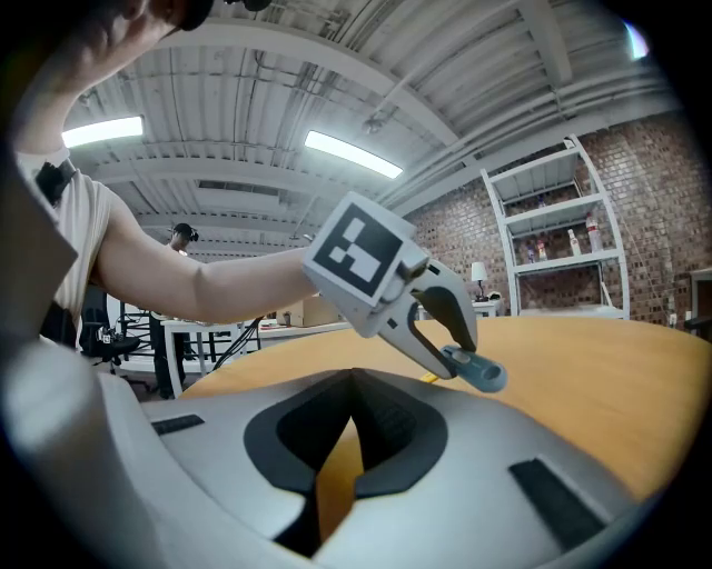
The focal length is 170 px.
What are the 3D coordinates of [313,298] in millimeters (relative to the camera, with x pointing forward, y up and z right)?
(736, -76, -195)

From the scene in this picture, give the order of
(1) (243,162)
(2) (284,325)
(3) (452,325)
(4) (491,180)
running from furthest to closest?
(1) (243,162) > (4) (491,180) > (2) (284,325) > (3) (452,325)

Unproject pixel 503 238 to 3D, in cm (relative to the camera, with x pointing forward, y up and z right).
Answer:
(113.5, 36.4, 123.9)

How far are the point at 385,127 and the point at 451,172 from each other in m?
1.20

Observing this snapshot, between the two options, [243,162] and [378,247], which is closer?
[378,247]

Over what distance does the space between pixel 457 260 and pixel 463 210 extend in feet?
2.30

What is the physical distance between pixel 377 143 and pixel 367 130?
2.471 feet

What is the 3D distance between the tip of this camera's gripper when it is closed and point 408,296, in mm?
81

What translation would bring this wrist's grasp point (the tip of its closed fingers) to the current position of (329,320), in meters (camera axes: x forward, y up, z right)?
(0.695, -0.138, -0.124)

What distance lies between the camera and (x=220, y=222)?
296.1 cm

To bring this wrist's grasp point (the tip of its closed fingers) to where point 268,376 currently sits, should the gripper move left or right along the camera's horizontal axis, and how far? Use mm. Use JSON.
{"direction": "left", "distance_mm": 156}

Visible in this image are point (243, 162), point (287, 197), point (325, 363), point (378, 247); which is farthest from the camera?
point (287, 197)

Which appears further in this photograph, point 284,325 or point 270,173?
point 270,173

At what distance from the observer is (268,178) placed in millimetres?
2013

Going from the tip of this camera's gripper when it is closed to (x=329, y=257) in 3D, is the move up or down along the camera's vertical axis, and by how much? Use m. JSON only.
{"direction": "up", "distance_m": 0.069}

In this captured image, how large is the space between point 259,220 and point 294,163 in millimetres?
1877

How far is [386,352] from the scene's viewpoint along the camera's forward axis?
1.237ft

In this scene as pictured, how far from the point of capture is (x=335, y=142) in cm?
133.2

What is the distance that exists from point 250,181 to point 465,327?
2.80 metres

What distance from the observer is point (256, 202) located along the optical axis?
2382mm

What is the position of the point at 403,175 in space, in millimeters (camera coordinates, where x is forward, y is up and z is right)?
(2328, 1666, 727)

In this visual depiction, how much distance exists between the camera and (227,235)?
3611 mm

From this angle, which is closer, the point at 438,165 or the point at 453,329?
the point at 453,329

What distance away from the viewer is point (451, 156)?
1.70 meters

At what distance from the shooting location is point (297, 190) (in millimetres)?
2284

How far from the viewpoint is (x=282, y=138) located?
1613 mm

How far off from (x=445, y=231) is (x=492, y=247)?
2.334ft
